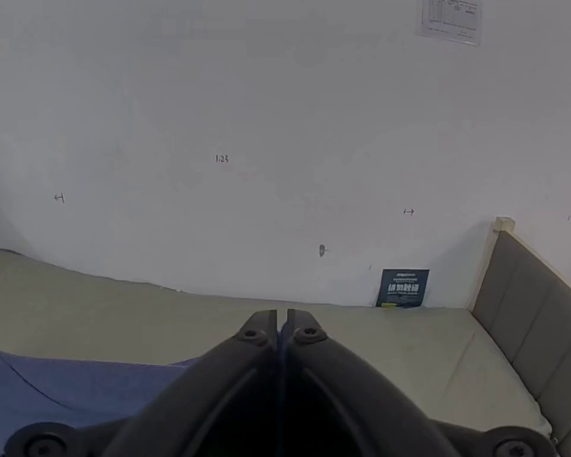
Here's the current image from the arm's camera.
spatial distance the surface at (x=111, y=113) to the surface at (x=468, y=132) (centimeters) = 115.5
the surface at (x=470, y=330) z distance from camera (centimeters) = 97.7
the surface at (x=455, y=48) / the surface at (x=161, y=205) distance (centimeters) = 106.9
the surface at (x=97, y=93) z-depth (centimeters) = 93.3
